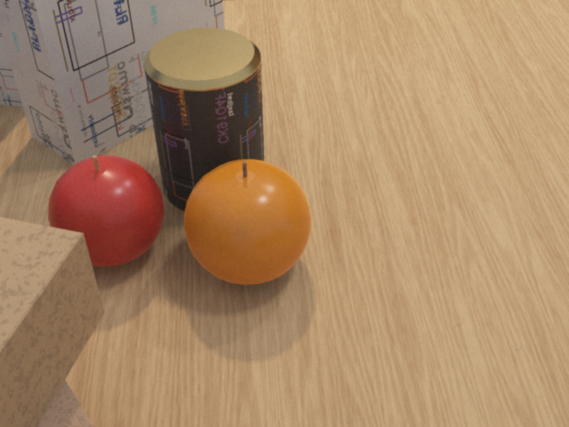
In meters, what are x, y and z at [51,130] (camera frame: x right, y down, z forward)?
(-0.175, -0.062, 0.547)

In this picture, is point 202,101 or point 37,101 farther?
point 37,101

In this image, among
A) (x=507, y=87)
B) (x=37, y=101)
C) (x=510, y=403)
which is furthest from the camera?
(x=507, y=87)

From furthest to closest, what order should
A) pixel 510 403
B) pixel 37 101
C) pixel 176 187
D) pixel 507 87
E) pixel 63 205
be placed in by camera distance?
pixel 507 87 > pixel 37 101 > pixel 176 187 > pixel 63 205 > pixel 510 403

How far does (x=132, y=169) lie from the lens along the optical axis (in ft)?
1.48

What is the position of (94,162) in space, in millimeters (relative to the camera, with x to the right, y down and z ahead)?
(-114, -30, 436)

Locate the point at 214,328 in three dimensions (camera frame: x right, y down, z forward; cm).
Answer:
(-4.2, 6.8, 43.4)

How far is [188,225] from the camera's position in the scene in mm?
431

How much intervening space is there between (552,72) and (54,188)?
0.44 meters

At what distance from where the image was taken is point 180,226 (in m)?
0.50

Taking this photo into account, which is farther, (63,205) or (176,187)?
(176,187)

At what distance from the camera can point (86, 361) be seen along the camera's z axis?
0.42 metres

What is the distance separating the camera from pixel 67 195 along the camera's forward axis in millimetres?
434

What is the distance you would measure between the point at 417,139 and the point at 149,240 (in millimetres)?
235

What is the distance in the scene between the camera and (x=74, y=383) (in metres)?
0.41

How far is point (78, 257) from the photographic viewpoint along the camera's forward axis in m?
0.33

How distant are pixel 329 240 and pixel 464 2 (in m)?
0.38

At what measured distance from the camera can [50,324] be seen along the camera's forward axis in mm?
314

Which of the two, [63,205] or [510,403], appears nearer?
[510,403]

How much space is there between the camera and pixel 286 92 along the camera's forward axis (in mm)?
626

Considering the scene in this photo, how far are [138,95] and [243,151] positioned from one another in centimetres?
13.3

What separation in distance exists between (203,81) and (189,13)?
0.15 metres

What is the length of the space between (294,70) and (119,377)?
34.3cm
